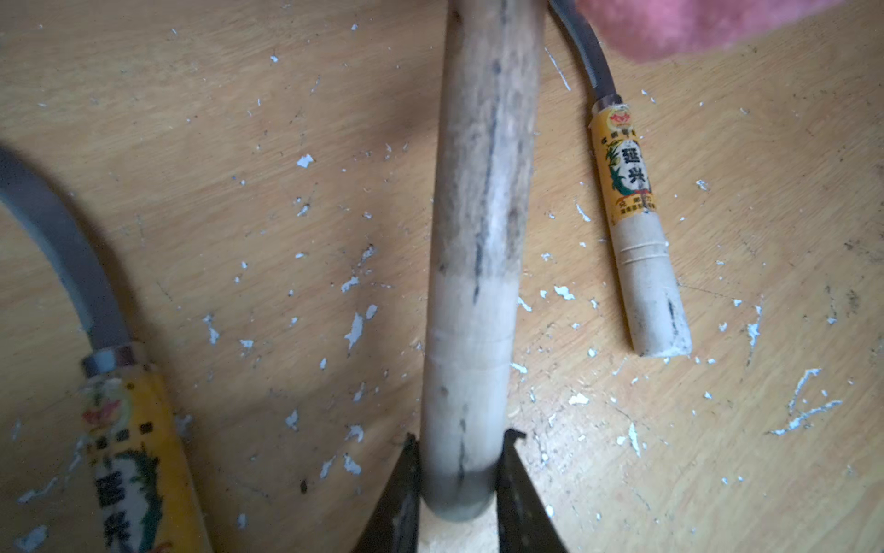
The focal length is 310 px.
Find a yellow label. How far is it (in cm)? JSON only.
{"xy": [624, 181], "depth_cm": 16.2}
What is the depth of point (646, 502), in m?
0.15
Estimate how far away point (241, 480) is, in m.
0.12
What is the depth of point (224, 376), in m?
0.12
